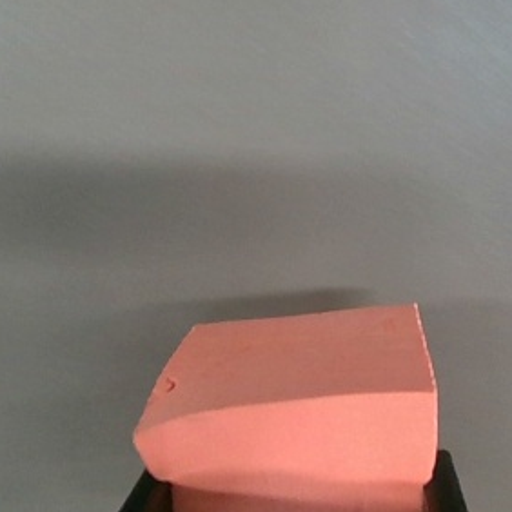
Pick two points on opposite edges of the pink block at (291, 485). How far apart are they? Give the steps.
True size ≈ 5.0 cm
Endpoints: (175, 491), (425, 480)
Apparent size = sqrt((425 - 175)^2 + (491 - 480)^2) = 250 px
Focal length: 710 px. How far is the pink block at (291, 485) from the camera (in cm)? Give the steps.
Distance from the camera = focal length * true size / apparent size = 710 * 5.0 / 250 = 14.2 cm
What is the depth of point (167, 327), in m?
0.235
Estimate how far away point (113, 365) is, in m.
0.238
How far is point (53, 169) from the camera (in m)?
0.227
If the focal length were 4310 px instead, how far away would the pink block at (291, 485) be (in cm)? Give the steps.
Distance from the camera = focal length * true size / apparent size = 4310 * 5.0 / 250 = 86.2 cm
